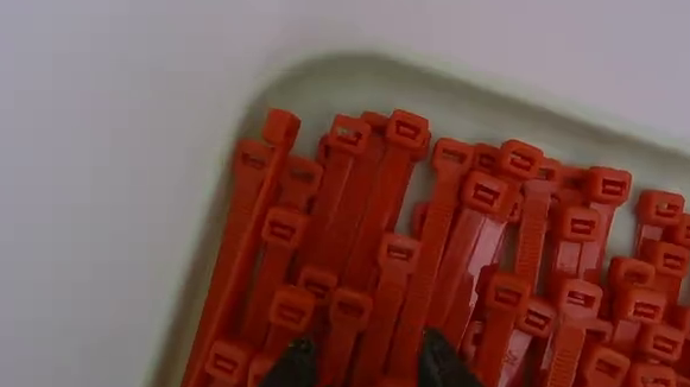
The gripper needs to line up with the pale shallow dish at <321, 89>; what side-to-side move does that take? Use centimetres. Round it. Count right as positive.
-1

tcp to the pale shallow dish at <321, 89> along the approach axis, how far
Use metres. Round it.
0.04

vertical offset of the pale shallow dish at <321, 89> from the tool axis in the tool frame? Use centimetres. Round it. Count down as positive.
-4

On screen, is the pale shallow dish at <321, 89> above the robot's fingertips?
yes

